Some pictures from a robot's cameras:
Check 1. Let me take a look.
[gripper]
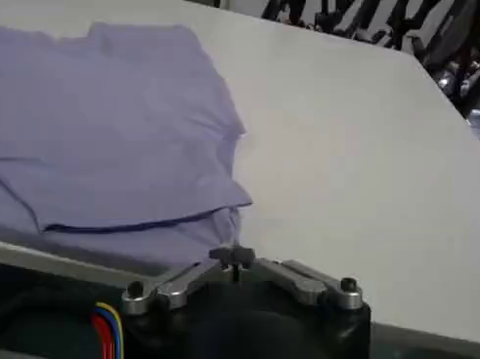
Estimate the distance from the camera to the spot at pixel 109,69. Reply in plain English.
The depth at the spot at pixel 109,69 is 40.0 cm.
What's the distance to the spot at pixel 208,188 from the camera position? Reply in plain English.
Relative to the camera, the spot at pixel 208,188 sits at a depth of 29.2 cm.
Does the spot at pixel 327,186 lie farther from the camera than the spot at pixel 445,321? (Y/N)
Y
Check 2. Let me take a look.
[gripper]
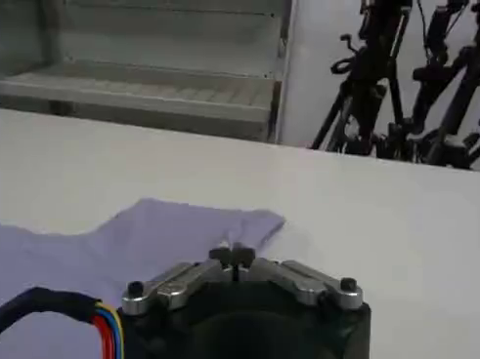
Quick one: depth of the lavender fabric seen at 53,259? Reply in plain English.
The camera is separated from the lavender fabric seen at 53,259 by 25.3 cm.
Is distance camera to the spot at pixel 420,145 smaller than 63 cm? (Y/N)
N
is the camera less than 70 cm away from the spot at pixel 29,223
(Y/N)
Y
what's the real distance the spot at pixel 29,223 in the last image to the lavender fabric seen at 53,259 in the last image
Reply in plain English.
As the crow flies, the spot at pixel 29,223 in the last image to the lavender fabric seen at 53,259 in the last image is 6.5 cm.
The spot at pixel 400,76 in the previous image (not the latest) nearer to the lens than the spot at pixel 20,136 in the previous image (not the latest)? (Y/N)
N
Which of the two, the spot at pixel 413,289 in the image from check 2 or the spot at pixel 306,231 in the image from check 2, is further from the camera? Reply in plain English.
Checking the spot at pixel 413,289 in the image from check 2 against the spot at pixel 306,231 in the image from check 2, the farther from the camera turns out to be the spot at pixel 306,231 in the image from check 2.
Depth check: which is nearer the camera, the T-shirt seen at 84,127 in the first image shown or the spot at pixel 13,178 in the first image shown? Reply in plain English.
Of the T-shirt seen at 84,127 in the first image shown and the spot at pixel 13,178 in the first image shown, the lower depth value goes to the spot at pixel 13,178 in the first image shown.
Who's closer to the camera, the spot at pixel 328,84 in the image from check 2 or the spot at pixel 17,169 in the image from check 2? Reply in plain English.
Between the spot at pixel 328,84 in the image from check 2 and the spot at pixel 17,169 in the image from check 2, the one that comes first in depth is the spot at pixel 17,169 in the image from check 2.
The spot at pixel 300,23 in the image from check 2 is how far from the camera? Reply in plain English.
From the lens, the spot at pixel 300,23 in the image from check 2 is about 107.7 cm away.
